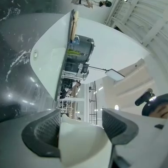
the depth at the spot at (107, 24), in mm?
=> About 3044 mm
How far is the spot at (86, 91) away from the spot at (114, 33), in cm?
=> About 560.7 cm
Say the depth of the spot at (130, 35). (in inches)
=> About 66.2 in
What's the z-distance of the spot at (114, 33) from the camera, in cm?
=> About 94.7 cm
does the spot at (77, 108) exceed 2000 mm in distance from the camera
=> Yes
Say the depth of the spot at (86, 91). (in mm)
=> About 6295 mm
